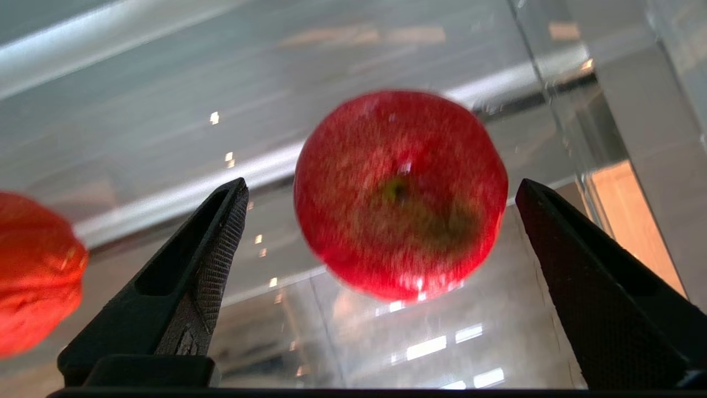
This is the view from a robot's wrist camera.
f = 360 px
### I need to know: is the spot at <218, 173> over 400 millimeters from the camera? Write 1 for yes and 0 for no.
0

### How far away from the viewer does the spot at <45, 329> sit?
In camera coordinates, the spot at <45, 329> has a depth of 176 millimeters.

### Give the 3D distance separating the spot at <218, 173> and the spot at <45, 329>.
Measured point to point, the spot at <218, 173> and the spot at <45, 329> are 115 millimeters apart.

